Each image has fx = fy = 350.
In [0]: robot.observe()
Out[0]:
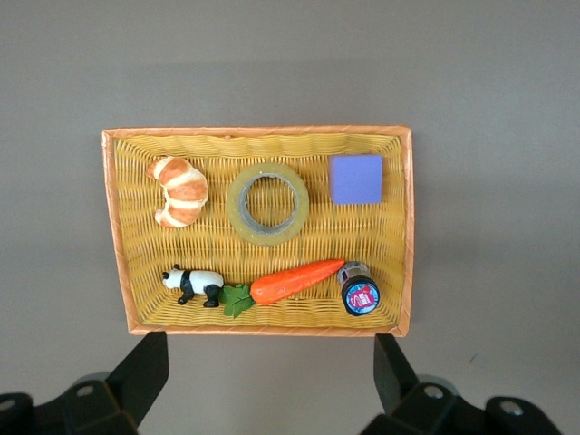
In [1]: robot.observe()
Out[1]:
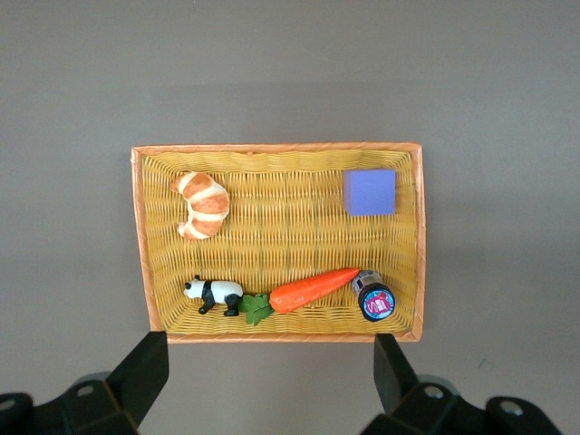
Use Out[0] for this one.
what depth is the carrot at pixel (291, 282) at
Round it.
Roughly 0.51 metres from the viewpoint.

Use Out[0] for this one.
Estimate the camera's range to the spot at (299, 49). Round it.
0.48 metres from the camera.

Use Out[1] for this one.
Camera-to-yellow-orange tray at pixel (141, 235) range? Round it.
Roughly 0.49 metres.

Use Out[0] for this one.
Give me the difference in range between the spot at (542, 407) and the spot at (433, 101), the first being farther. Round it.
0.08 metres behind.

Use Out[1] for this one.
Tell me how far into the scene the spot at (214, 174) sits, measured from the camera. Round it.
Looks like 0.53 metres.

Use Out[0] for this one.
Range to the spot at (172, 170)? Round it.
That's 0.46 metres.

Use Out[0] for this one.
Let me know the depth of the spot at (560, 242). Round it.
The spot at (560, 242) sits about 0.52 metres away.

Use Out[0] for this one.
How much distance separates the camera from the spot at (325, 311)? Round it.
0.52 metres, roughly.

